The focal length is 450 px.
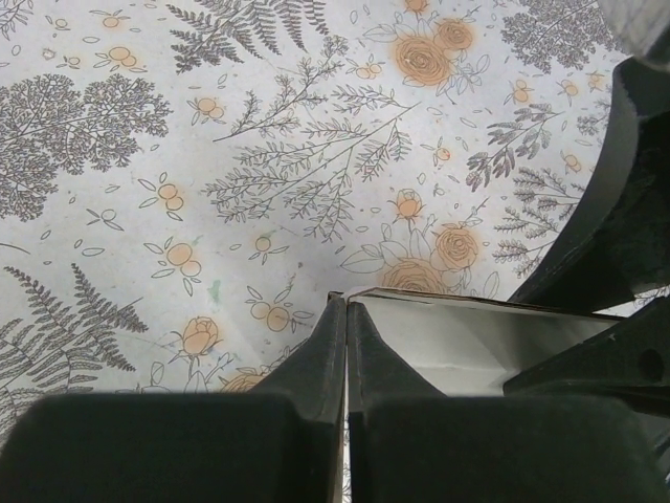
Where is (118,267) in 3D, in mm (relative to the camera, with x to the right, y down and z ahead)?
(-108, 8, 230)

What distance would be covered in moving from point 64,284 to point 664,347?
24.1 centimetres

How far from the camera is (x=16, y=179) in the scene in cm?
23.6

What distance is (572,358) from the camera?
5.46 inches

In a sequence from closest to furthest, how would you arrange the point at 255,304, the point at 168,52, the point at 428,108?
the point at 255,304
the point at 168,52
the point at 428,108

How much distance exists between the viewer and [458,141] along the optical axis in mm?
298

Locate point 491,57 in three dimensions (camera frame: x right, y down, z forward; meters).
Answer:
(0.118, -0.146, 0.333)

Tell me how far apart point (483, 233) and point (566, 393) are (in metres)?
0.143

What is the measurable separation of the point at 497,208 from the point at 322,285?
12.7cm

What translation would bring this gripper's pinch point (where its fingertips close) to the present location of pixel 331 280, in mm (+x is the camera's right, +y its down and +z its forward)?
(-7, -4, 99)

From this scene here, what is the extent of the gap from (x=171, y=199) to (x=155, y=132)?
43mm

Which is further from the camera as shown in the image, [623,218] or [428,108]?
[428,108]

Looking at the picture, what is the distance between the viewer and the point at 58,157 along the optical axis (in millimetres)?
244

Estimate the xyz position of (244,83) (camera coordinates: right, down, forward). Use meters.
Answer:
(-0.056, -0.104, 0.283)

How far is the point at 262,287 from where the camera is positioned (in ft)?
0.785

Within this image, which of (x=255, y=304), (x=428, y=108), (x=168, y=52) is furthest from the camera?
(x=428, y=108)

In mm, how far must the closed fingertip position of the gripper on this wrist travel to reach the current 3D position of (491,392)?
70

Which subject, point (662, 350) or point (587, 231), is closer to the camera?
point (662, 350)

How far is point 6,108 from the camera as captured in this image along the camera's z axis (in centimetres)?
24.8

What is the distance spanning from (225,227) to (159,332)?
6.4 cm

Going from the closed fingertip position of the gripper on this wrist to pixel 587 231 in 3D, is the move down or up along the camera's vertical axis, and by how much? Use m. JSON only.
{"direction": "up", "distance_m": 0.027}

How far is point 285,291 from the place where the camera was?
0.790 feet

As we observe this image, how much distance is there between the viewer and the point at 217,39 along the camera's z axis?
29.1 centimetres

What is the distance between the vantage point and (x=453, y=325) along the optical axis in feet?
0.524

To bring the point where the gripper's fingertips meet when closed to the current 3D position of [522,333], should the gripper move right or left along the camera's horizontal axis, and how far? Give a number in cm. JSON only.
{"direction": "right", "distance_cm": 6.6}

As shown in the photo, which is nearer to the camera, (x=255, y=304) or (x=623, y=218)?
(x=623, y=218)

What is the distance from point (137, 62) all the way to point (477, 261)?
236 mm
